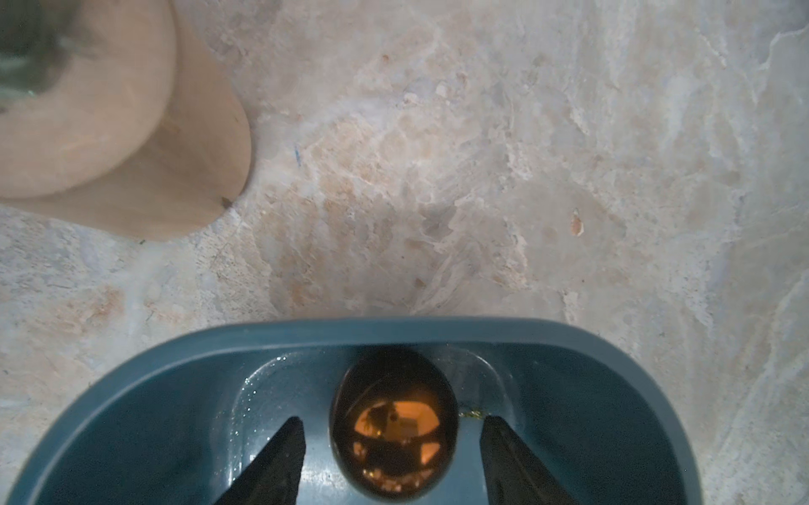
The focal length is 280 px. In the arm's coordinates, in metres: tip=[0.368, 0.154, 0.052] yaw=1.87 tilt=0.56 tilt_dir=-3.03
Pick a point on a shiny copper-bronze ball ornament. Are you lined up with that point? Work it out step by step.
Shiny copper-bronze ball ornament: at (394, 409)
Where the gripper would land: (393, 429)
Gap right in the image ≈ -0.001 m
Gap up in the image ≈ 0.008 m
Image right, in the arm's axes = (cos(yaw), sin(yaw)) = (cos(1.87), sin(1.87)) = (-0.295, 0.956)
Image up, in the arm's axes = (-sin(yaw), cos(yaw)) = (-0.956, -0.295)
Move = gap right × image right + gap up × image up = -0.001 × (-0.295, 0.956) + 0.008 × (-0.956, -0.295) = (-0.007, -0.003) m
Goal = tip + move = (0.368, 0.154) + (-0.007, -0.003) = (0.361, 0.151) m
Distance to move = √((-0.007)² + (-0.003)²) = 0.008 m
Lined up (within 0.02 m)? 0.008 < 0.02, so yes
